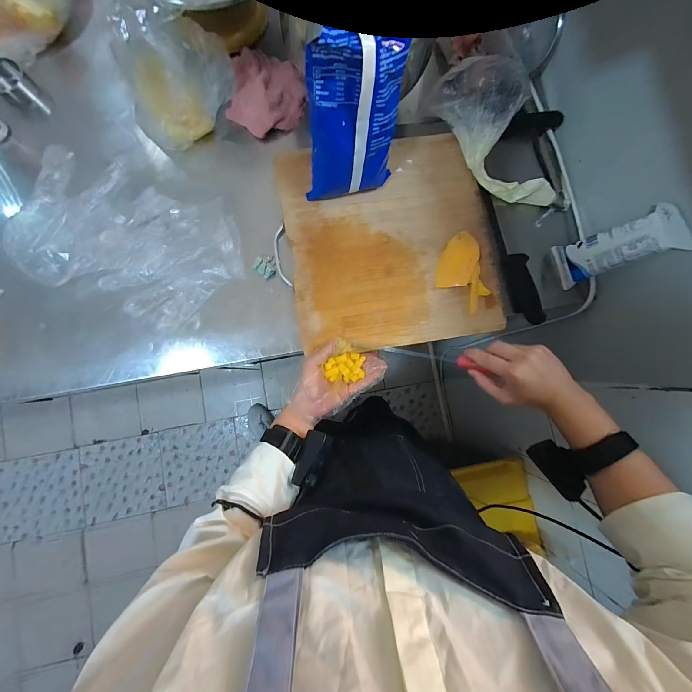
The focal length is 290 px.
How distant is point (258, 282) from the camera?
0.485 metres

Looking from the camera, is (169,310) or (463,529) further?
(169,310)

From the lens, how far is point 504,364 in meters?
0.375

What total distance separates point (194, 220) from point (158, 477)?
1116 mm

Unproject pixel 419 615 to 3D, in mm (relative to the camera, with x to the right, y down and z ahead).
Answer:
(46, 169, 184)

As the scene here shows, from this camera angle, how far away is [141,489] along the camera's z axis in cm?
114.5

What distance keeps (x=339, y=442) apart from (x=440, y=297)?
28.9cm

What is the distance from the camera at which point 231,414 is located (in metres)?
1.201

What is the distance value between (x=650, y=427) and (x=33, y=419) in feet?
5.834

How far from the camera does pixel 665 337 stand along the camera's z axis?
428mm

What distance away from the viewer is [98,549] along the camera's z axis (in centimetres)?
110.7

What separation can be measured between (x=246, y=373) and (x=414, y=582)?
110.5 centimetres

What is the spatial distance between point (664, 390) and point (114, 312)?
33.40 inches

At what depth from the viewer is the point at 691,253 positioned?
383mm

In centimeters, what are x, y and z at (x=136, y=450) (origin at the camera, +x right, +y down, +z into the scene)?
(-82.2, 40.9, 115.5)

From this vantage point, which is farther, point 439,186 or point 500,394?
point 439,186

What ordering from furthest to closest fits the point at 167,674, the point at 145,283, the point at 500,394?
the point at 145,283 > the point at 500,394 > the point at 167,674

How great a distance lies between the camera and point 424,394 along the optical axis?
1244mm

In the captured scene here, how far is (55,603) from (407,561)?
162.0 centimetres

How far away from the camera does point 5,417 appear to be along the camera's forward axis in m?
1.101

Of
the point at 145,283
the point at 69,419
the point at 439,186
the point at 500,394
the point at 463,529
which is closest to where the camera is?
the point at 463,529

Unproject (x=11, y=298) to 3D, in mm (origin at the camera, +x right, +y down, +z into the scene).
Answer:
(-522, -74, 458)

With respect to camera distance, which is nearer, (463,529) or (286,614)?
(286,614)
